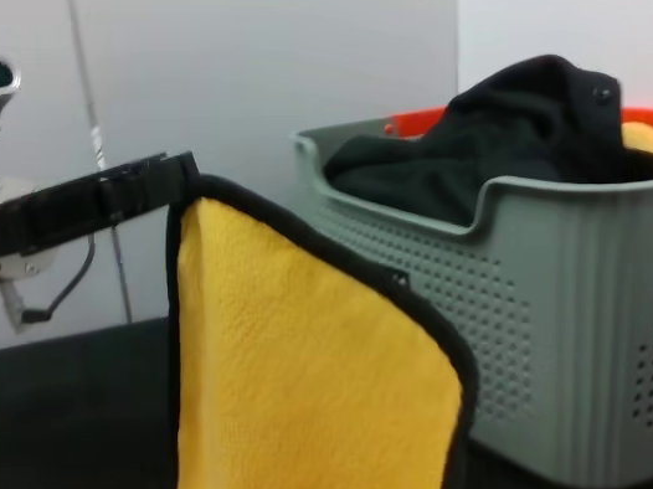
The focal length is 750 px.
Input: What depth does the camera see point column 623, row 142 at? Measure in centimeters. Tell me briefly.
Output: 48.4 cm or so.
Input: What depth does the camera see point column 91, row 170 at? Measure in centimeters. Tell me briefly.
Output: 71.2 cm or so.
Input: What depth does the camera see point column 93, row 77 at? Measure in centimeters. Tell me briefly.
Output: 69.4 cm or so.
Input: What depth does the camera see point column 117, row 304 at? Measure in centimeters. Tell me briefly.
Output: 75.4 cm or so.
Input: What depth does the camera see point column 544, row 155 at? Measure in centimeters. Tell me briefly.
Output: 47.2 cm or so.
